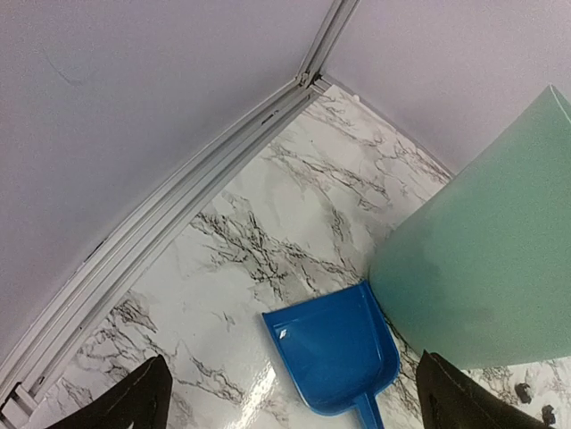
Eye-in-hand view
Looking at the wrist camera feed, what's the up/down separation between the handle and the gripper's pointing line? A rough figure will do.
About 0.18 m down.
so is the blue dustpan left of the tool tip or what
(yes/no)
No.
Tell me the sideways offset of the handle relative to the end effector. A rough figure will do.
I'd say 0.07 m right.
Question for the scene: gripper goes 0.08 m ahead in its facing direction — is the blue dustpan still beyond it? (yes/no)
Yes.
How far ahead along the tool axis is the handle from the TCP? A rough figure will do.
Estimated 0.09 m.
